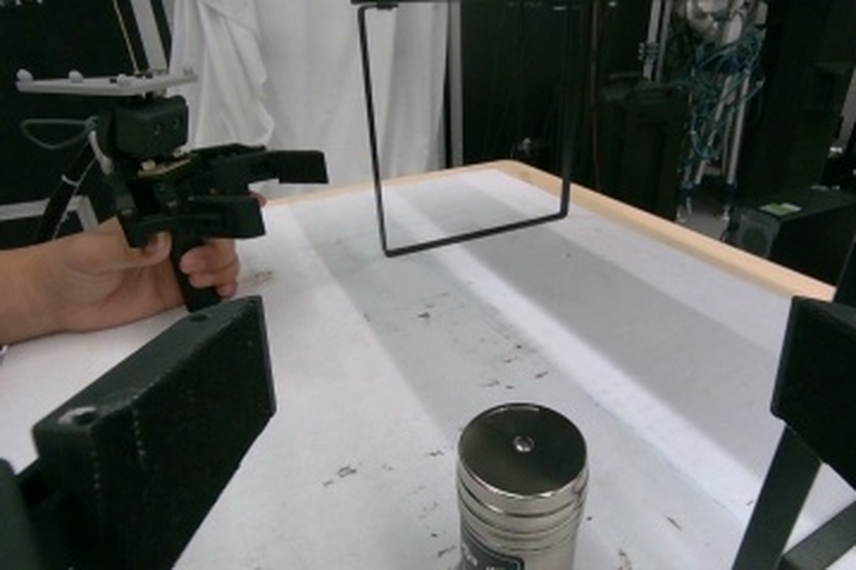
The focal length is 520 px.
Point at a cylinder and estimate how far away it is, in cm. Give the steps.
Location: (520, 449)
Edges: (458, 486), (585, 486)
Apparent size = 585 - 458 = 127 px
Physical size: about 3.7 cm
Depth = focal length * physical size / apparent size = 520 * 3.7 / 127 = 15.1 cm
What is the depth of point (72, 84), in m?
0.305
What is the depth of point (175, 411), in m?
0.063
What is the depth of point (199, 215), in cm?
29.0
